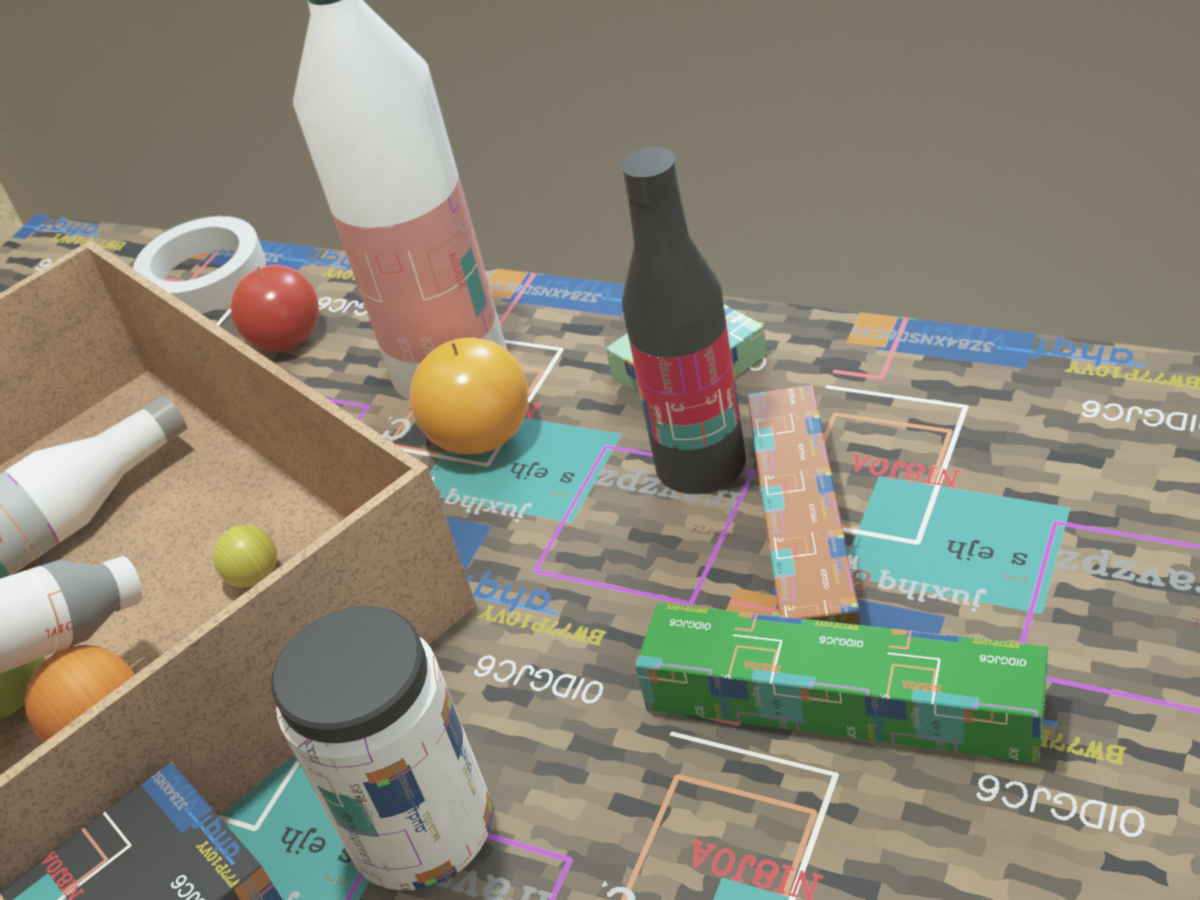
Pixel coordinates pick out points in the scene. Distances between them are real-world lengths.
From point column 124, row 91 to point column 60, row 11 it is 60.8 cm.
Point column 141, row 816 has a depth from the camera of 75.0 cm.
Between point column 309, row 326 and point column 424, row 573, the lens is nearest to point column 424, row 573.
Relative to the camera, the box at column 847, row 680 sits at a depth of 76.6 cm.
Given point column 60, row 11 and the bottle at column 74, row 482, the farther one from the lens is point column 60, row 11.
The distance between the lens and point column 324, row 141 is 91.2 cm.
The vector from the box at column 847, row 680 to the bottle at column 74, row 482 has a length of 53.6 cm.
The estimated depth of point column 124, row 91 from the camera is 353.2 cm.
